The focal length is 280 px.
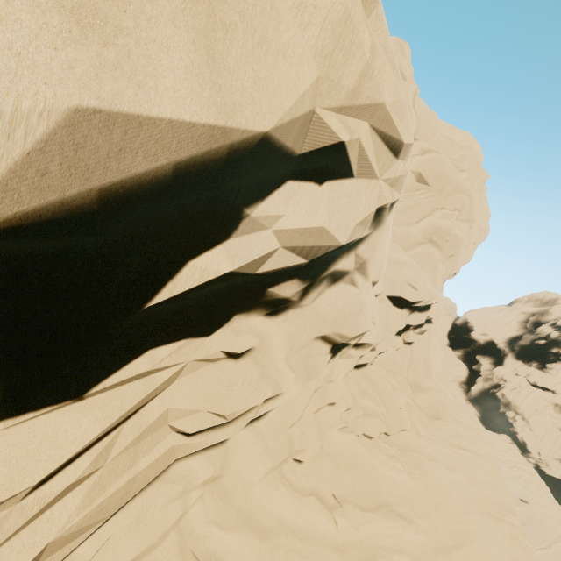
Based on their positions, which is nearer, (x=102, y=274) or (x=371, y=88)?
(x=102, y=274)

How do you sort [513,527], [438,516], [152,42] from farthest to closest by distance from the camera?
[513,527], [438,516], [152,42]

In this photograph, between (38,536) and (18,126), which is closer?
(18,126)

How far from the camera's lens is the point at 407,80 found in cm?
1838

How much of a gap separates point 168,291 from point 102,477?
2.97 meters

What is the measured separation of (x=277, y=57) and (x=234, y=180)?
113cm

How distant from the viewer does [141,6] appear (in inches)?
60.5

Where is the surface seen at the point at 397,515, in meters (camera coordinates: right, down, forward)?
(4.55, 9.16, 10.91)

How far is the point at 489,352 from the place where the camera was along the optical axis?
77375 mm

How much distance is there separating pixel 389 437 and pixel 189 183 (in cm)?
1609

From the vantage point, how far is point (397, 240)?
57.3 ft

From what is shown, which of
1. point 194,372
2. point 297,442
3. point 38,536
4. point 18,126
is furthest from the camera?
point 297,442

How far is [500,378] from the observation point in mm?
67000

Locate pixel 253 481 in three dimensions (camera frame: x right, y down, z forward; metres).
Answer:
(-0.77, 5.78, 8.06)

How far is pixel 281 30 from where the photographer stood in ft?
8.25

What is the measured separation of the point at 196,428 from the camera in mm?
4832

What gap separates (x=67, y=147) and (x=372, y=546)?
1403 cm

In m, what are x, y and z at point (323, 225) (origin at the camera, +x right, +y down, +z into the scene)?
(0.66, -0.83, 4.25)

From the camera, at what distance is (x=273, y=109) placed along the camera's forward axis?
8.30 feet

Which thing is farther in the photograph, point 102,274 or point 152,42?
point 102,274

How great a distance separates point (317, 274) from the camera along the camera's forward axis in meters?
5.60

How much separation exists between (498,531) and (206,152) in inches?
852

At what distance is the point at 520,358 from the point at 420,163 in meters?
74.7
